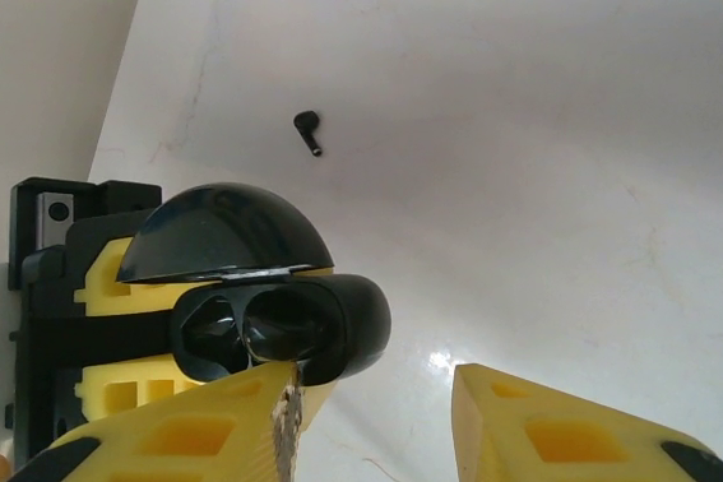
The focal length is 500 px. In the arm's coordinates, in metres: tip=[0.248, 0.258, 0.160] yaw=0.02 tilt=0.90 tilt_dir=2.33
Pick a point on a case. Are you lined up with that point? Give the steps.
Case: at (283, 329)
Where the gripper would land if lowered vertically: (377, 386)
Error right in the picture ≈ -0.009 m
Error up in the picture ≈ 0.010 m
Picture right, in the arm's axes = (cos(yaw), sin(yaw)) = (cos(0.02), sin(0.02)) = (1.000, 0.020)
Picture up, in the arm's axes = (-sin(yaw), cos(yaw)) = (-0.020, 1.000)
Move = error right * picture right + error up * picture up = -0.009 * (1.000, 0.020) + 0.010 * (-0.020, 1.000) = (-0.009, 0.010) m
New position = tip + move = (0.248, 0.258) + (-0.009, 0.010) = (0.239, 0.268) m
Length of the move = sqrt((-0.009)^2 + 0.010^2) = 0.013 m
Lined up (within 0.02 m)? 0.013 < 0.02, so yes
